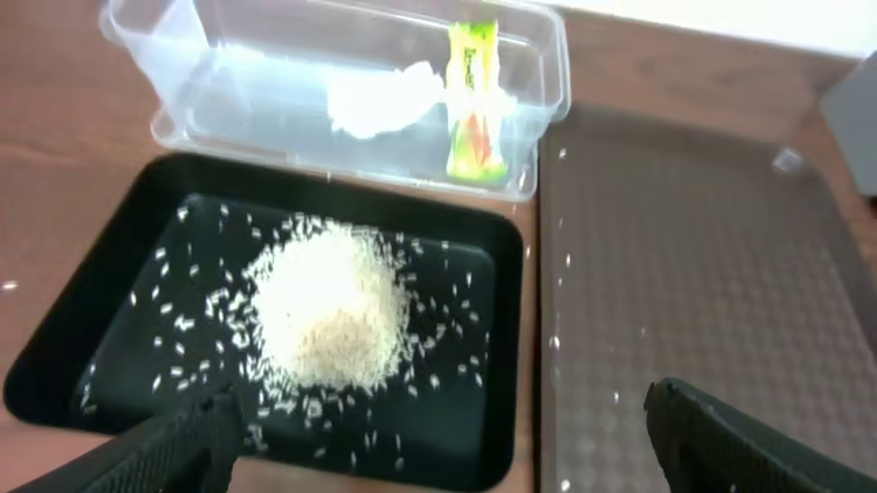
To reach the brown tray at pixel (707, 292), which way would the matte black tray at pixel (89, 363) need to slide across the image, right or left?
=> right
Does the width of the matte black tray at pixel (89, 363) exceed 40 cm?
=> no
